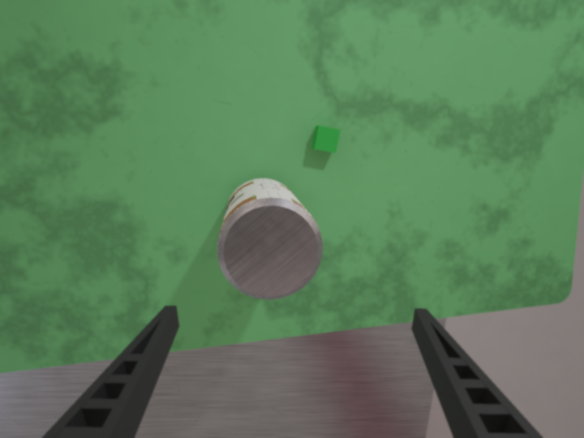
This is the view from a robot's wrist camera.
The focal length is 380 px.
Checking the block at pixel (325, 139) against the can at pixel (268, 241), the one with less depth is the can.
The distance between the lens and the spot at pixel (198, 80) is 13 inches.
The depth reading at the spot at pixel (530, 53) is 14 inches.
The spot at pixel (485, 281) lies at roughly 15 inches from the camera.
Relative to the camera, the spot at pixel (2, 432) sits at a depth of 14 inches.
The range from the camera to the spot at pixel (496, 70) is 14 inches.
